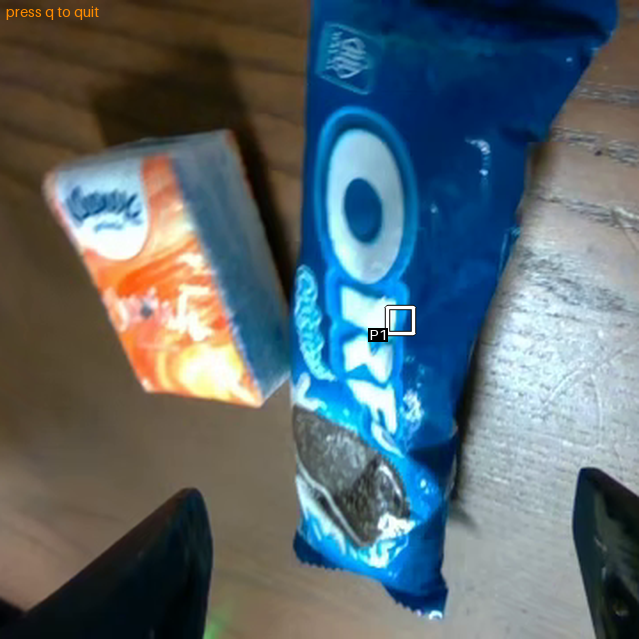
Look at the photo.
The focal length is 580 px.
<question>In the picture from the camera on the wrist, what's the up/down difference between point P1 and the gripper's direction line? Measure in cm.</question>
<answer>2.2 centimeters up</answer>
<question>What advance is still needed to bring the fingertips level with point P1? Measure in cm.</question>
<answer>3.5 centimeters</answer>
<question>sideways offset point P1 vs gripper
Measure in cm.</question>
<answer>0.5 centimeters right</answer>
